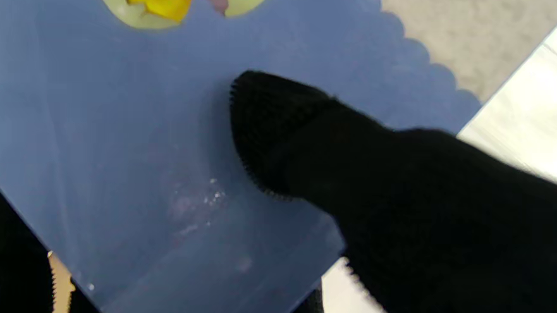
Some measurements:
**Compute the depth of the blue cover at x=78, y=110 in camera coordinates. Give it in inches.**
3.9 inches

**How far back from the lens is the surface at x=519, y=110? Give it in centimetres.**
82.5 centimetres

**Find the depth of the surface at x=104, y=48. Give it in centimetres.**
10.7 centimetres

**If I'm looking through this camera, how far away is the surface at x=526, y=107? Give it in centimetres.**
84.0 centimetres

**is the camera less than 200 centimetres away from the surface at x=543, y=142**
yes

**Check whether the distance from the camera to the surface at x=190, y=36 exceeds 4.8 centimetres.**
yes

